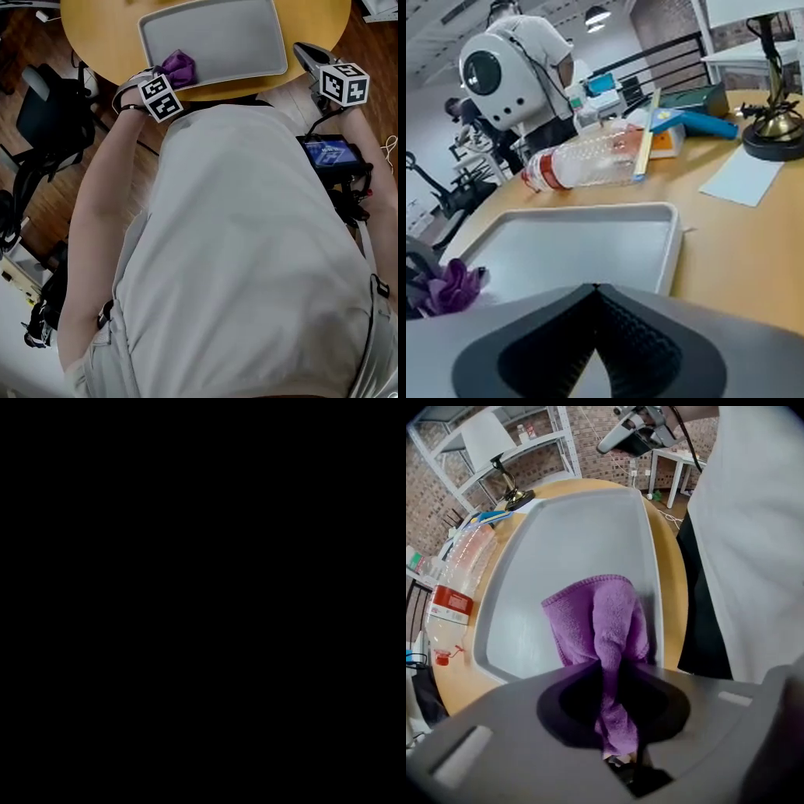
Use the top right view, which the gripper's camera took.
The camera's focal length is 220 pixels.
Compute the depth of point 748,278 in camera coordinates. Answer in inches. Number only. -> 7.4
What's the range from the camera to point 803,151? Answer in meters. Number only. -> 0.261
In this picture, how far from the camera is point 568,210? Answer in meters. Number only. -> 0.366
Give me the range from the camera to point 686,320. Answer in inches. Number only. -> 3.2
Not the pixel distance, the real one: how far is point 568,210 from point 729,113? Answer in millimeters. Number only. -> 447
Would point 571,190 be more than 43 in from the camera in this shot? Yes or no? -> No.
